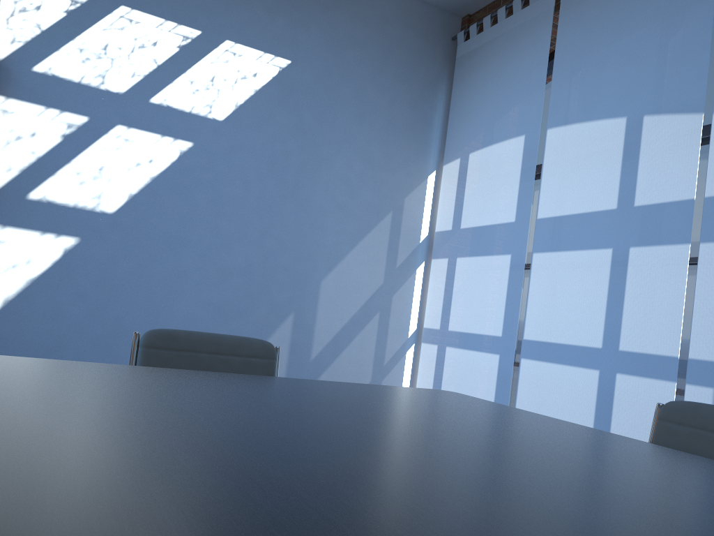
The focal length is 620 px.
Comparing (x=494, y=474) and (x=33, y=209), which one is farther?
(x=33, y=209)

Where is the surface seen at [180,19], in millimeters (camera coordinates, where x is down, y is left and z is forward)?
(-2042, 1324, 4629)

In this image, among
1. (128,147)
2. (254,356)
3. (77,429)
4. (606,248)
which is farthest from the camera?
(128,147)

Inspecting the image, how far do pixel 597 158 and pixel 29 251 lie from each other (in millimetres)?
3840

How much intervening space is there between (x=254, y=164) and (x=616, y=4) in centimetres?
280

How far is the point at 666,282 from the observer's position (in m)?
3.46

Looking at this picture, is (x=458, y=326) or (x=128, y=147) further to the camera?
(x=458, y=326)

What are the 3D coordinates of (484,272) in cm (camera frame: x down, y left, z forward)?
(-16, -101, 488)

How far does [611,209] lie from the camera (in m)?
3.87

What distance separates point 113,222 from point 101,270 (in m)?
0.35

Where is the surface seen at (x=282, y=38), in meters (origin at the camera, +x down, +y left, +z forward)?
(-2.05, 0.61, 5.00)

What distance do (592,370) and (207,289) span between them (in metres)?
2.81

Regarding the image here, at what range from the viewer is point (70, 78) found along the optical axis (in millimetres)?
4293

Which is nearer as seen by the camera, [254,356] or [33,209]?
[254,356]

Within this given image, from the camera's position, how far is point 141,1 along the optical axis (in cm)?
450

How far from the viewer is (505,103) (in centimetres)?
495

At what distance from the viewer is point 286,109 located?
5.03m

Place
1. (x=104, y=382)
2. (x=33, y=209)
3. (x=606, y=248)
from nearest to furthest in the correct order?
(x=104, y=382)
(x=606, y=248)
(x=33, y=209)

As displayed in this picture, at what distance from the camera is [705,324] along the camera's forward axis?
3.23 meters

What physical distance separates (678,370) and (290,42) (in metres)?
3.79

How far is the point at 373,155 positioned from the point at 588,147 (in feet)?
6.28

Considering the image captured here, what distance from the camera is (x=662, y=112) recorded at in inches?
143

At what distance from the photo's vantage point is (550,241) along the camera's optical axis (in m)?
4.30
